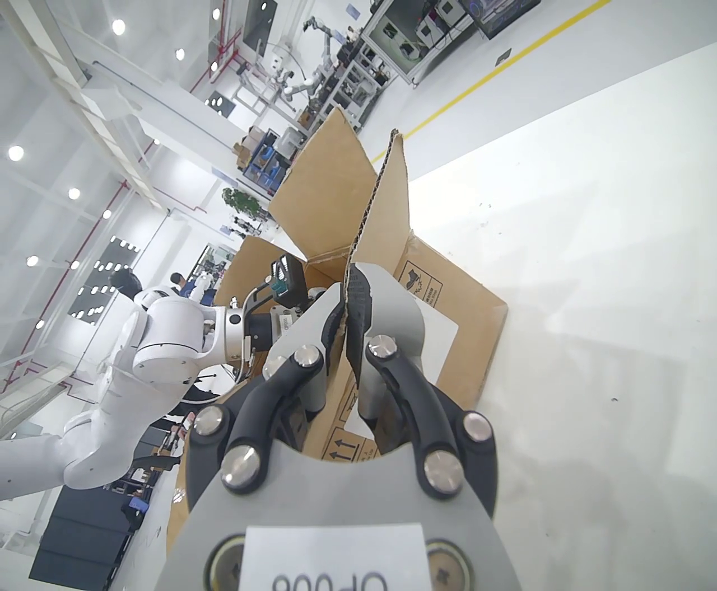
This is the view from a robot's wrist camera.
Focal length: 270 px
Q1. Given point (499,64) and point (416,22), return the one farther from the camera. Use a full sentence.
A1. Between point (499,64) and point (416,22), the one lying at greater depth is point (416,22).

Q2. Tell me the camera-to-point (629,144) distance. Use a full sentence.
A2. Point (629,144) sits 0.25 metres from the camera.

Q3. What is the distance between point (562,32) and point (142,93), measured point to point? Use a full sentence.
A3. The distance of point (562,32) from point (142,93) is about 7.14 metres.

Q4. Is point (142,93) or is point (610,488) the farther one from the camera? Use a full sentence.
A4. Given point (142,93) and point (610,488), the farther one from the lens is point (142,93).

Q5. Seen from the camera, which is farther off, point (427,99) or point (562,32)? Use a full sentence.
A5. Comparing point (562,32) and point (427,99), the more distant object is point (427,99).

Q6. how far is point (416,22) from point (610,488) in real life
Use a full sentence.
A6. The actual distance between point (610,488) and point (416,22) is close to 4.11 metres.

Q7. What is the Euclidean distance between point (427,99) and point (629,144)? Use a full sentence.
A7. The actual distance between point (427,99) and point (629,144) is close to 3.11 metres.

